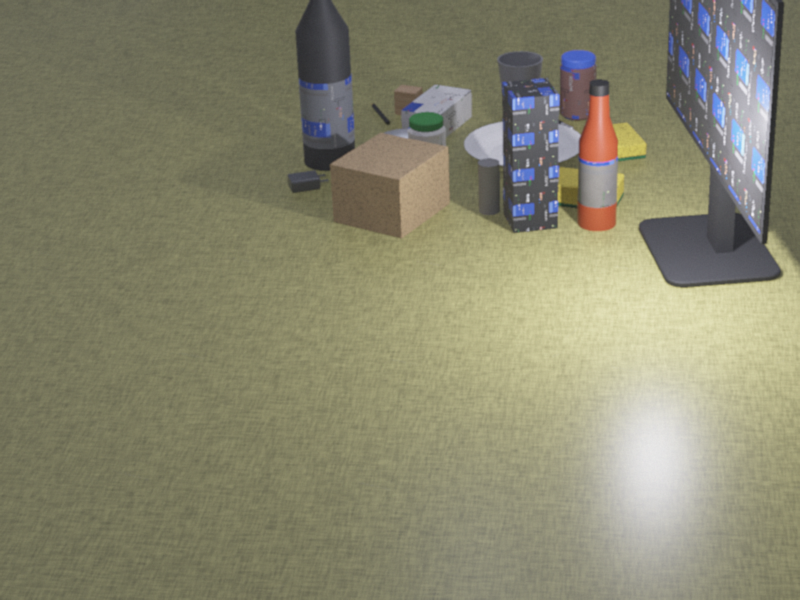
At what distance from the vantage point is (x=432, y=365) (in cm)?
227.8

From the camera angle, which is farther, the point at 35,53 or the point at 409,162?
the point at 35,53

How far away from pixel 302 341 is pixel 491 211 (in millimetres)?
476

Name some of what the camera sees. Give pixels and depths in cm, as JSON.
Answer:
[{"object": "box", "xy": [530, 154], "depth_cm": 256.7}, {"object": "plug", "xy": [305, 181], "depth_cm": 278.0}]

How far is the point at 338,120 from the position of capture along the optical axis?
282.4 cm

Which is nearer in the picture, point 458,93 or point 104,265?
point 104,265

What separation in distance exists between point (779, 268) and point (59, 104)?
142.0 centimetres

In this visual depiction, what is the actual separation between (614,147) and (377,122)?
0.609 metres

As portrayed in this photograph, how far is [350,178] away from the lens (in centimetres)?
262.6

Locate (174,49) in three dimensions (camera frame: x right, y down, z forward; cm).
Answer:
(-45.3, -50.3, 342.9)

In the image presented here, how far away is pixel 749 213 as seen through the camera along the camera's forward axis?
7.503 feet

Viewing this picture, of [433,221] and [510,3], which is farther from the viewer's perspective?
[510,3]

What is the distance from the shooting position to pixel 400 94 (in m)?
3.052

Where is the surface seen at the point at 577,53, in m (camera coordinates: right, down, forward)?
(0.312, -0.433, 2.997)

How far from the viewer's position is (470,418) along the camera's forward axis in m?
2.157

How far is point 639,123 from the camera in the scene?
2995 mm

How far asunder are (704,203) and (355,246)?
0.560m

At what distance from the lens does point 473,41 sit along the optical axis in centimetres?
340.5
